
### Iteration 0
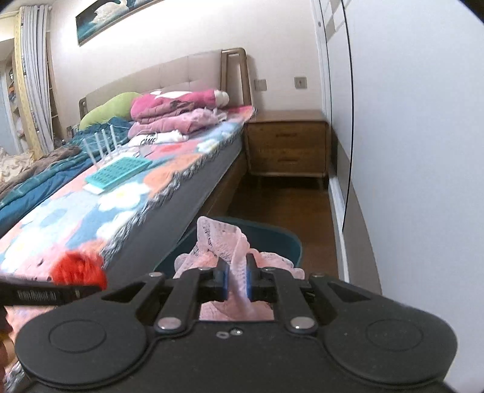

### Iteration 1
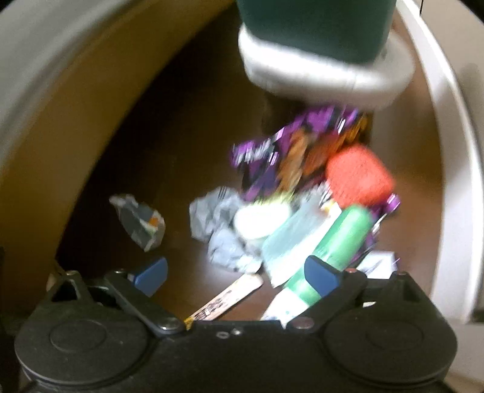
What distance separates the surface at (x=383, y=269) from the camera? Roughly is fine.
23 cm.
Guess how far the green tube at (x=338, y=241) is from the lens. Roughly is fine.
26 cm.
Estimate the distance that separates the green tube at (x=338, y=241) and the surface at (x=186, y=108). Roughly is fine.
41 cm.
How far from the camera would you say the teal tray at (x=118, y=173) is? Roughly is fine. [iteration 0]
67 cm.
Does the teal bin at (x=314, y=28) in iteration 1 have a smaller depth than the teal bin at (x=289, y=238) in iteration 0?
Yes.
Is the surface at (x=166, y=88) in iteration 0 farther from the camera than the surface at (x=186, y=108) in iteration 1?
Yes.
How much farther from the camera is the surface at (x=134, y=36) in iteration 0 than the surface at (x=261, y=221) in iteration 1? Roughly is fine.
102 cm.
